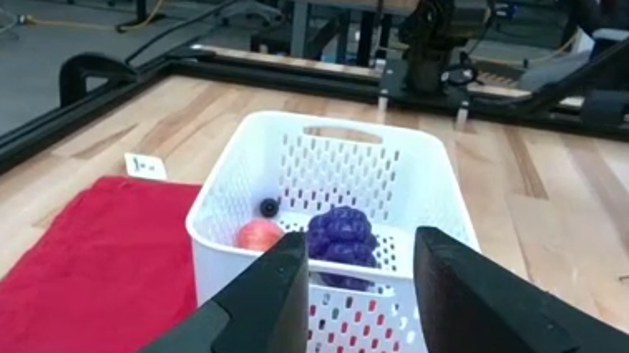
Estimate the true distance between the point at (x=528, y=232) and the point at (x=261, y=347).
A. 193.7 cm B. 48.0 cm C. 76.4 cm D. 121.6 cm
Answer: B
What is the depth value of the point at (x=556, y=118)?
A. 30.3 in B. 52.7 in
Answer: A
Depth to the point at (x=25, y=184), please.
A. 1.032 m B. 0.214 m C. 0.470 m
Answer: C
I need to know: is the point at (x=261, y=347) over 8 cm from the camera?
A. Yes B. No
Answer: B
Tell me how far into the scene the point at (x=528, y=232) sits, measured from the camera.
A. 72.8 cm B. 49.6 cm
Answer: B
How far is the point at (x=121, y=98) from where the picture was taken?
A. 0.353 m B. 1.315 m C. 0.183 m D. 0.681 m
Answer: D
